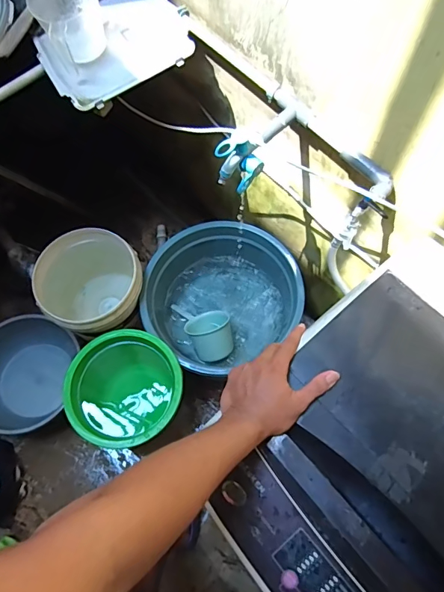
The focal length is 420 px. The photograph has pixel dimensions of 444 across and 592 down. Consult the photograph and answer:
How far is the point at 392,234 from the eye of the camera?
860 millimetres

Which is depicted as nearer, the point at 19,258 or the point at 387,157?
the point at 387,157

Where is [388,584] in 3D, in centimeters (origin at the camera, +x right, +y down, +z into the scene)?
(18.3, 31.8, 45.9)

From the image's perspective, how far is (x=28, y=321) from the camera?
1.422 meters

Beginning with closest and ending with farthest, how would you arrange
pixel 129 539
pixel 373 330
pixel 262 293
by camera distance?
pixel 129 539 < pixel 373 330 < pixel 262 293

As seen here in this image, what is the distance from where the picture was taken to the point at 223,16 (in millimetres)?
865

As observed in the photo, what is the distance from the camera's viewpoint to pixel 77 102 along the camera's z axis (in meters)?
0.884

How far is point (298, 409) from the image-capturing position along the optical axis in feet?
1.722

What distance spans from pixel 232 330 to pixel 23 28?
923 millimetres

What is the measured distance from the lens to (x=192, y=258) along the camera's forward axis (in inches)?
55.63

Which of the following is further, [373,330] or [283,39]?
[283,39]

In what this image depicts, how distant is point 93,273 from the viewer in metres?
1.345

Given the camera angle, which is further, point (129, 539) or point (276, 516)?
point (276, 516)

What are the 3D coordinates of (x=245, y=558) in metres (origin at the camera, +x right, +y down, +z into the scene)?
(0.029, 0.323, 0.513)

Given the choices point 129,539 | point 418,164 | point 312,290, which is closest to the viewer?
point 129,539

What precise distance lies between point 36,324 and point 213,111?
91.1 cm

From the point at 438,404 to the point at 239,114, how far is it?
32.41 inches

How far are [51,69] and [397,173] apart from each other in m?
0.769

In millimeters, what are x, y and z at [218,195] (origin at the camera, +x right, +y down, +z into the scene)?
(-12, -372, 1543)

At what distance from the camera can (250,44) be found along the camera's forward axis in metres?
0.853

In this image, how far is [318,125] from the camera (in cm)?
83.0

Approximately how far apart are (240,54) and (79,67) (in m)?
0.343

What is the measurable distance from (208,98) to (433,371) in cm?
87.9
